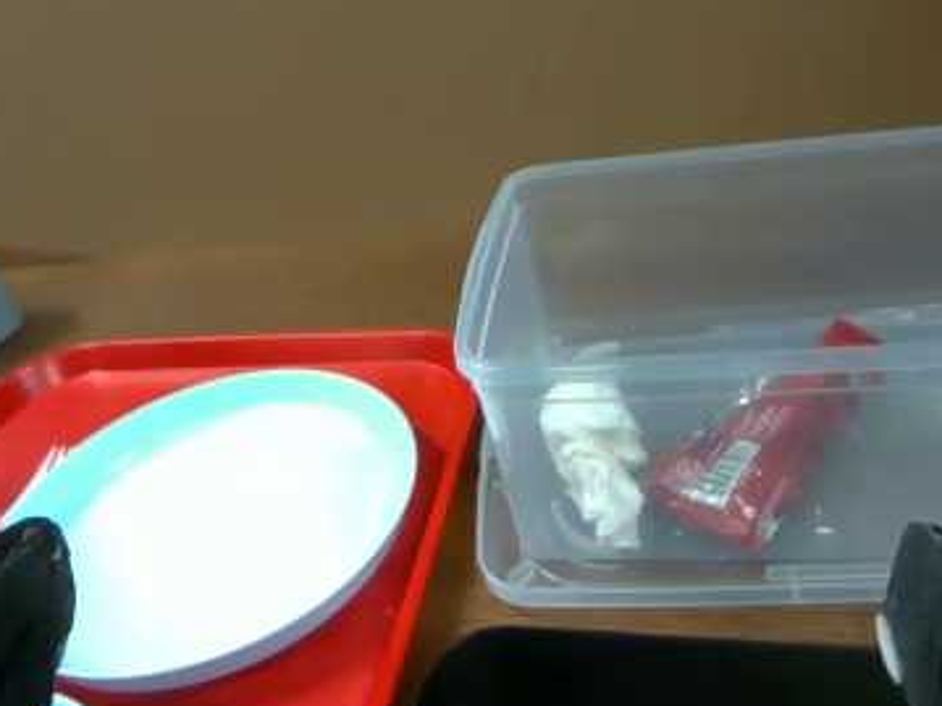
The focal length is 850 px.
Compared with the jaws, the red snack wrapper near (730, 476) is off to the right.
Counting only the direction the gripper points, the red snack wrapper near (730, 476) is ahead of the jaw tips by 15.7 cm.
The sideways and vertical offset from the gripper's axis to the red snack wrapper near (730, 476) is 8.3 cm right and 11.7 cm down.
